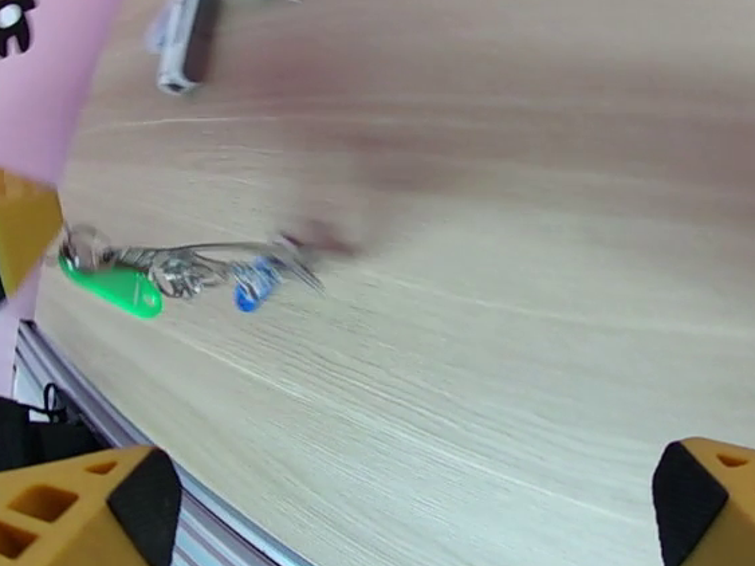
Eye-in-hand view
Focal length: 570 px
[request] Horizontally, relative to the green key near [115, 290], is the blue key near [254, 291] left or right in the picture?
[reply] right
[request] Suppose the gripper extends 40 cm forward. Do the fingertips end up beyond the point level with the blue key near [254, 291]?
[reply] yes
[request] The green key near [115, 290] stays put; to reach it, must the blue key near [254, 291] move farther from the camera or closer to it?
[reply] closer
